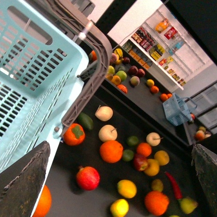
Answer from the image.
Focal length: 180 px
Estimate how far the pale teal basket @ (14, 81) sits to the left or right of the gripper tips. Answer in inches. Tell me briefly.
9.2 in left to line up with the pale teal basket @ (14, 81).
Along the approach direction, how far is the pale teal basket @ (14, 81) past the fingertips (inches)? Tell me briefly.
About 13.8 in.
